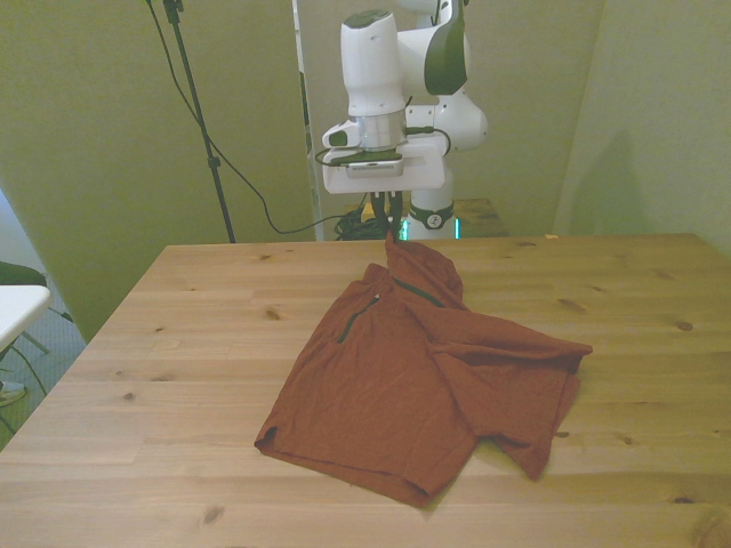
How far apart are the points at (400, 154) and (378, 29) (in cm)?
17.5
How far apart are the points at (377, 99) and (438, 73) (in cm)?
10.6
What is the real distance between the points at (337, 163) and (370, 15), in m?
0.216
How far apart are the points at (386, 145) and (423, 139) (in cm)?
6.0
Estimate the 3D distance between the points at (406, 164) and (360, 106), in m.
0.114
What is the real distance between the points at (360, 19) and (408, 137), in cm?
17.4
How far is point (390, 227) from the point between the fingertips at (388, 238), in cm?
2.8
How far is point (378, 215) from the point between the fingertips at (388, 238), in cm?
5.2
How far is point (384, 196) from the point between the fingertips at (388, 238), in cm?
8.3
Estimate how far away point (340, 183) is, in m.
0.731
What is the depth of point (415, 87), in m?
0.686
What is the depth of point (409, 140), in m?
0.680
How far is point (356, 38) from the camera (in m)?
0.591
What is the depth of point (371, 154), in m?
0.681
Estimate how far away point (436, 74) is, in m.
0.655
